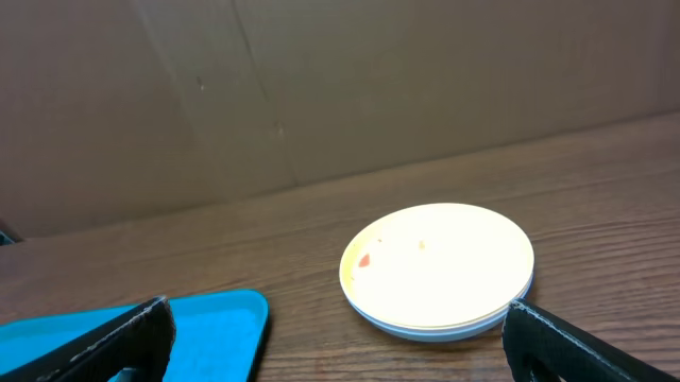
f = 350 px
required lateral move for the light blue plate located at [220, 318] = left
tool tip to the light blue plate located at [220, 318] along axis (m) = 0.21
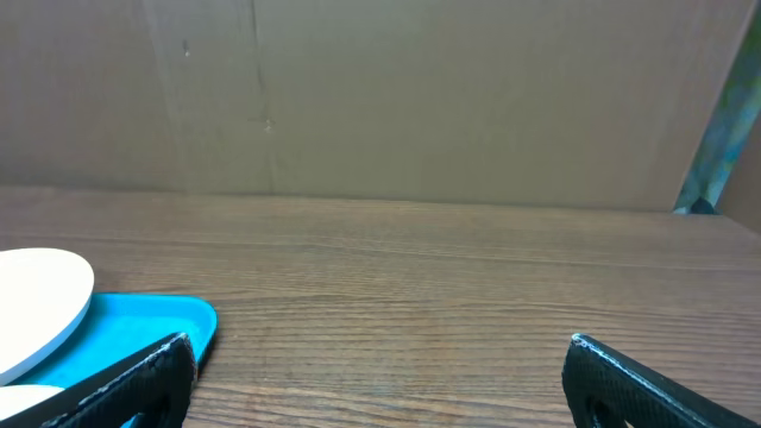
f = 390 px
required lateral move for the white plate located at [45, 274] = left
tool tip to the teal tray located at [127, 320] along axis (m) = 0.21
